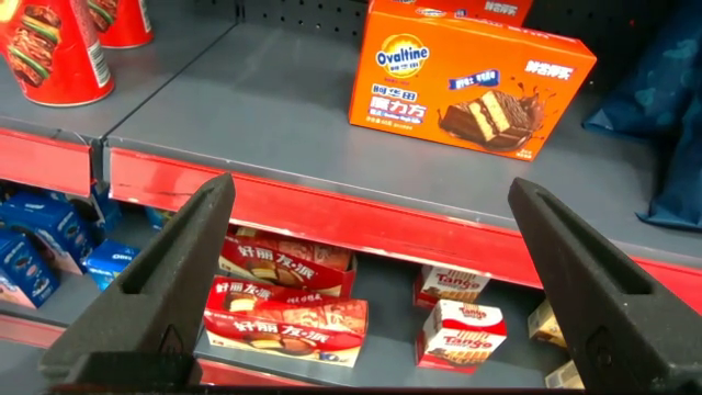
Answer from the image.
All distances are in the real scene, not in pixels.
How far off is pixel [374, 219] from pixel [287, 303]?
11.7 in
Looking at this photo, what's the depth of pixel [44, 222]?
21.5 in
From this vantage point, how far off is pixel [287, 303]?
20.5 in
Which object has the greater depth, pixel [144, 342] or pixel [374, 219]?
pixel [374, 219]
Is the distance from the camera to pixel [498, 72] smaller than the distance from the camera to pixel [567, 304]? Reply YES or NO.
NO
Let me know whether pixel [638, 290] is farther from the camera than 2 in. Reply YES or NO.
YES
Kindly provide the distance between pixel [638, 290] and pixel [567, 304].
0.6 in
